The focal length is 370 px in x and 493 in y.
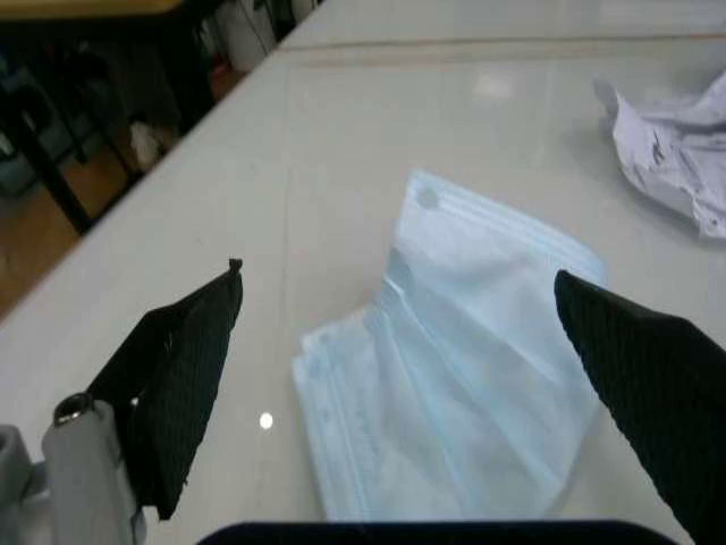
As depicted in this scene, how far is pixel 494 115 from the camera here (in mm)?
242

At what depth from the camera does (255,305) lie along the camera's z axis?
0.593ft

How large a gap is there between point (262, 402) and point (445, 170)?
0.465 feet

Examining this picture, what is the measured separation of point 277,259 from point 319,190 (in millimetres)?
47

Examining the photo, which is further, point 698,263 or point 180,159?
point 180,159

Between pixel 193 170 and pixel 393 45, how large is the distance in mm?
186

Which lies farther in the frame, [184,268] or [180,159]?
[180,159]

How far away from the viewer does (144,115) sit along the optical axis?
162.4cm

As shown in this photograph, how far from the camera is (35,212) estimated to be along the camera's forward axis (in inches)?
67.19

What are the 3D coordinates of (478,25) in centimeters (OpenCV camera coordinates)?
(10.4, -16.3, 32.0)

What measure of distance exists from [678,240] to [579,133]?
7.5 cm

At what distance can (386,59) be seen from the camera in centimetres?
30.7

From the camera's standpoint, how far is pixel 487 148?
224 millimetres

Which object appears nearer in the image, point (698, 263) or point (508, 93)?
point (698, 263)

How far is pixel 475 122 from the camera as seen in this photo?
24.0 centimetres

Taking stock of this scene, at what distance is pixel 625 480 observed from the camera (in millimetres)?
122

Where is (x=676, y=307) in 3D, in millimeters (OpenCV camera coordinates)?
(132, 11, 150)
